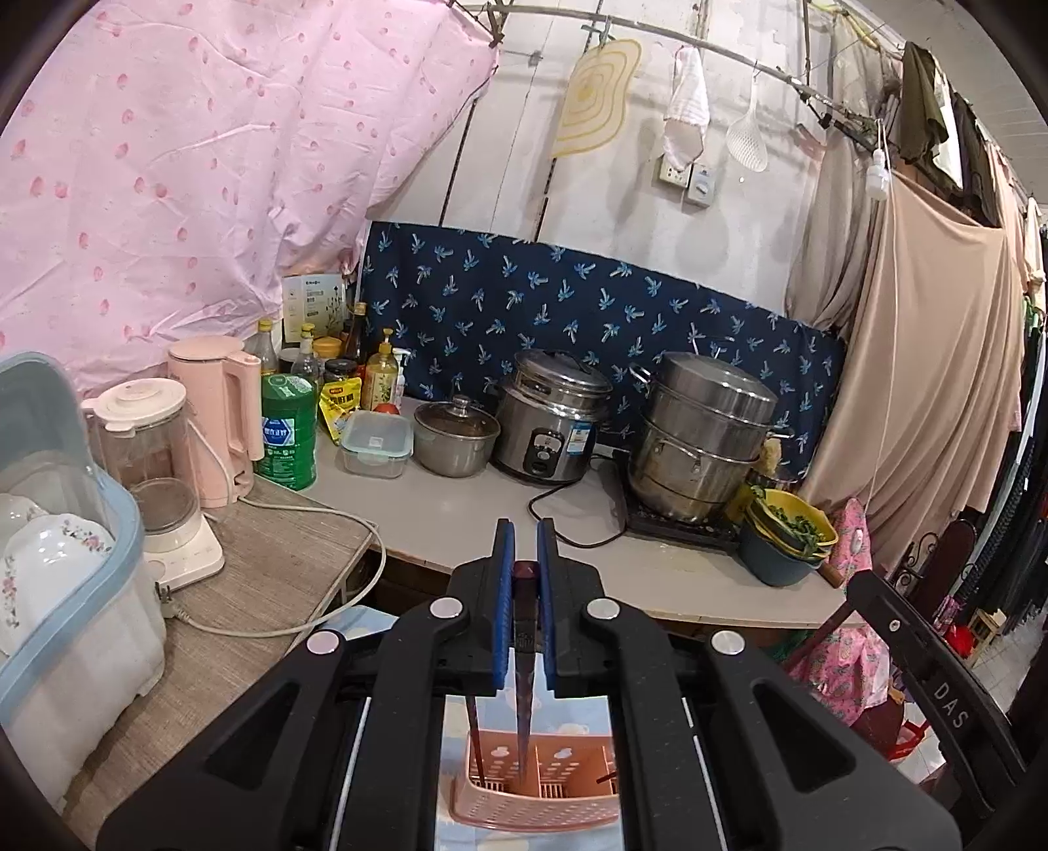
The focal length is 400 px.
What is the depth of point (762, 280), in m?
1.036
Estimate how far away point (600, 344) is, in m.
1.041
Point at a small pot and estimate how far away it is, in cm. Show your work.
Pixel: (456, 435)
Edge pixels: (414, 436), (498, 436)
Size in pixels = 498 − 414 = 84 px
Physical size ≈ 17.5 cm
Distance from the camera = focal length × physical size ÷ size in pixels = 400 × 17.5 ÷ 84 = 83.3 cm
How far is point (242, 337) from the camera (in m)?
0.669
